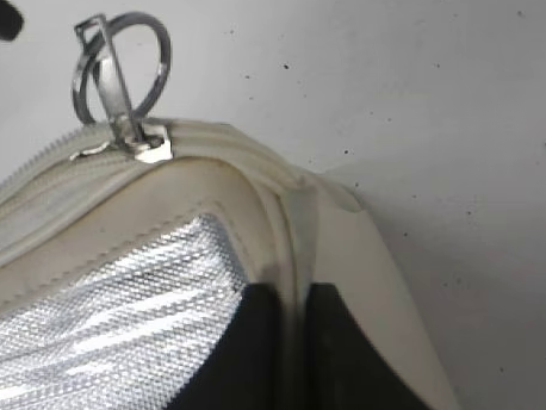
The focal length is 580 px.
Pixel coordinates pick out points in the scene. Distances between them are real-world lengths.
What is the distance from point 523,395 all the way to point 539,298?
3.7cm

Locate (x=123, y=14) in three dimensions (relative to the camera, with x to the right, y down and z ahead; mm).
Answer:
(-69, -88, 276)

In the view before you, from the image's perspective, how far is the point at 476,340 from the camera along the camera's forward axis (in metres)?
0.225

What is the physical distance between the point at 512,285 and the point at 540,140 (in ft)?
0.182

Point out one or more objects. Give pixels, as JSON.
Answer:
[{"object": "zipper track", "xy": [12, 202]}]

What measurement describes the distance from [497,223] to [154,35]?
17.1 cm

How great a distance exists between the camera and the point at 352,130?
23.9 cm

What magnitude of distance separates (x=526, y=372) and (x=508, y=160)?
0.081 m

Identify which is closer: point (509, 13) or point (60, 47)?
point (509, 13)

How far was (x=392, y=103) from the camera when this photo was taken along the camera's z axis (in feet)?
0.765

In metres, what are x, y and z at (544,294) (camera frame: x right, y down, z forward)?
(0.101, 0.034, 0.215)

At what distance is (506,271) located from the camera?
8.66 inches

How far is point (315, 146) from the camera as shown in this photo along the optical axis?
24.5 centimetres

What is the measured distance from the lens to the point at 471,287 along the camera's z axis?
0.737 ft

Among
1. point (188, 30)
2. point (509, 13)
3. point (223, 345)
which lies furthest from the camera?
point (188, 30)

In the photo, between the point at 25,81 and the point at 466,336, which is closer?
the point at 466,336

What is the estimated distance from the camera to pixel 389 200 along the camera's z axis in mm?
235

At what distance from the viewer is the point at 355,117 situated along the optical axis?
9.39 inches
